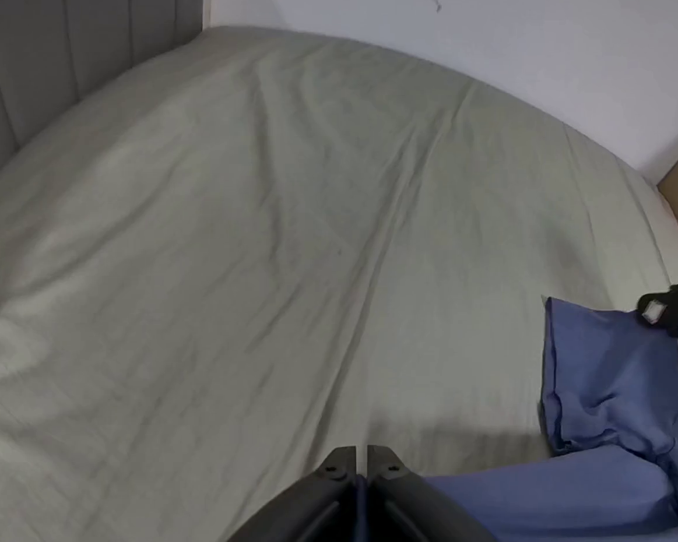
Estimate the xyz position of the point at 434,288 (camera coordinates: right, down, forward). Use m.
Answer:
(0.081, 0.014, 0.276)

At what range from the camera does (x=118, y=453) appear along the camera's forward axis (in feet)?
0.52

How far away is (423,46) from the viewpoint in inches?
28.83

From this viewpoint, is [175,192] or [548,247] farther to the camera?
[548,247]

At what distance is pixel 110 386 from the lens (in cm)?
18.2

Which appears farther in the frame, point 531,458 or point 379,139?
point 379,139

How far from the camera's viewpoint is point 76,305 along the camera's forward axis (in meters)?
0.21

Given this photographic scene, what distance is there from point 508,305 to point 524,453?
135 mm

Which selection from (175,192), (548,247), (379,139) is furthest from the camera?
(379,139)

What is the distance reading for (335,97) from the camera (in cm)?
47.7

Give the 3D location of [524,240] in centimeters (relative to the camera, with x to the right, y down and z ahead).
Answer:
(21.3, -4.1, 34.6)

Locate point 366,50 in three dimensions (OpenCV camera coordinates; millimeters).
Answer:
(57, -540, 700)

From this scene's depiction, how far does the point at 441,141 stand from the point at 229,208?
31.9 cm

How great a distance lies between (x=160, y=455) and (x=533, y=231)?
435 mm

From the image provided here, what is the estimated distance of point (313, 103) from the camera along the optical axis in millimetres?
450

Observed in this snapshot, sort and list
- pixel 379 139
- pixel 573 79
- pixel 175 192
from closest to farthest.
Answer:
pixel 175 192 < pixel 379 139 < pixel 573 79

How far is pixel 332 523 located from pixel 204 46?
84.3 cm

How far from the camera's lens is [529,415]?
0.711ft

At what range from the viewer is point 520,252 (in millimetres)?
333

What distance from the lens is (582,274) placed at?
1.104 ft

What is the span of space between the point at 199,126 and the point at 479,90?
25.52 inches

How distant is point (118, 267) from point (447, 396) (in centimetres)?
27.9

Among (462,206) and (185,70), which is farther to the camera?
(185,70)
